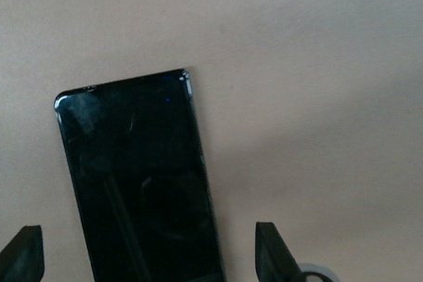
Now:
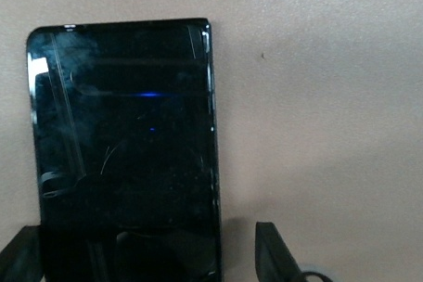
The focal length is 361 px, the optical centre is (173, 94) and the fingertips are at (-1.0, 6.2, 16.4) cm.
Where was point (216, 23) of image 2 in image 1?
[193, 67]
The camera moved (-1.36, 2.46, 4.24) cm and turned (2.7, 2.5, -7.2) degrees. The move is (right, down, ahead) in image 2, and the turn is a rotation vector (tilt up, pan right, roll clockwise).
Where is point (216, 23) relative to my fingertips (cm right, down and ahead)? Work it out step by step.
In image 1: (193, 67)
Lens distortion: small
With the camera's turn undone = (193, 67) rotated by (-2.7, -2.5, 7.2) degrees = (179, 86)
Shift in y = 86 - 23 = 63 px
Pixels from centre = 86 - 94 = -8 px
Depth = (focal length × move down - pixels from centre × move ahead) / shift = (361 × 2.46 - (-8) × 4.24) / 63 = (888.06 - (-33.92)) / 63 = 921.98 / 63 = 14.6 cm
Right of the camera = (x - centre x) × depth / focal length = (216 - 173) × 14.6 / 361 = 1.7 cm
Down from the camera = (y - centre y) × depth / focal length = (23 - 94) × 14.6 / 361 = -2.9 cm
Offset = (right, down, depth) - fingertips = (1.7, -2.9, 14.6) - (-1.0, 6.2, 16.4) = (2.7, -9.1, -1.8) cm
Would the fingertips close on that exact spot? no
